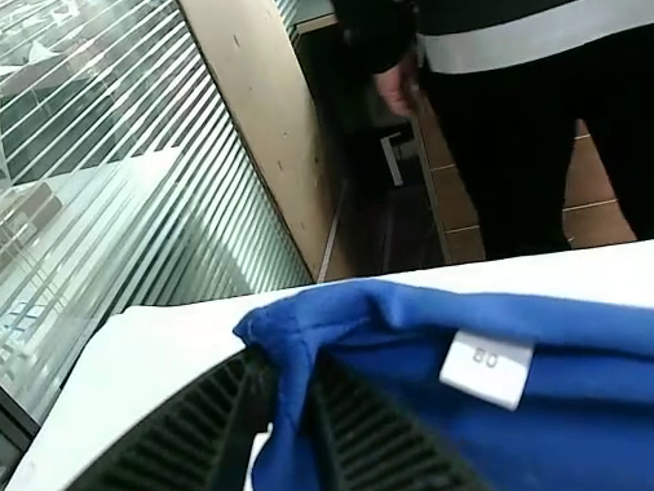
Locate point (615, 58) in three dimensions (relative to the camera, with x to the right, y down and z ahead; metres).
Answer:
(0.393, -0.254, 0.814)

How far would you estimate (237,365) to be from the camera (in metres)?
0.118

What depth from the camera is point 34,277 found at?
0.778 m

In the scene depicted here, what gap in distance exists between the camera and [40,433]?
2.081ft

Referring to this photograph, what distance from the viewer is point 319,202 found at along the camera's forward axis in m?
1.840

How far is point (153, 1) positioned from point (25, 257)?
0.675 metres

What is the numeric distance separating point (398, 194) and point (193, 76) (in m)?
1.264

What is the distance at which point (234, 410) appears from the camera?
0.103 metres

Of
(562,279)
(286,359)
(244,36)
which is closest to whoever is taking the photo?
(286,359)

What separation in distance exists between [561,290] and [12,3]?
83.8 centimetres

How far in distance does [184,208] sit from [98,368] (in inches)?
20.09

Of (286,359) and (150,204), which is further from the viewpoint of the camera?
(150,204)

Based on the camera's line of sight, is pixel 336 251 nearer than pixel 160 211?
No

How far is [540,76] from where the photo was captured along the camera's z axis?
0.857 m

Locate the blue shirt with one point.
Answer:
[574, 392]

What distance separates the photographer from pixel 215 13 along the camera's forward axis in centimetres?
140.7

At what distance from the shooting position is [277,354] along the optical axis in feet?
0.406

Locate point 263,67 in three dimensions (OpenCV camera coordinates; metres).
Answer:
(-0.177, -0.490, 1.625)
